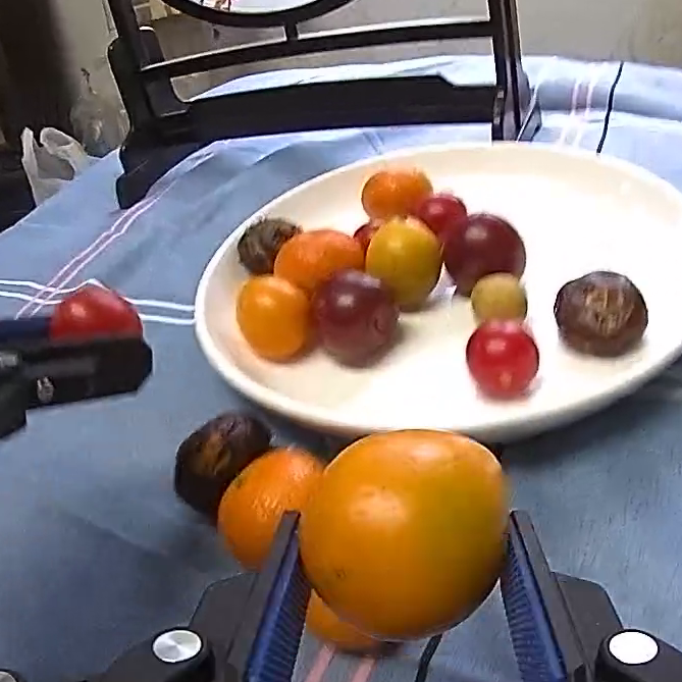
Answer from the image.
<question>Which half of the photo could you skip when looking for the part of the plate near <649, 212>, right or left? Format: JSON</question>
<answer>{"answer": "left"}</answer>
<question>If the wrist turned the camera away from the plate near <649, 212>, would it be turning left or right? Format: JSON</question>
<answer>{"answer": "left"}</answer>
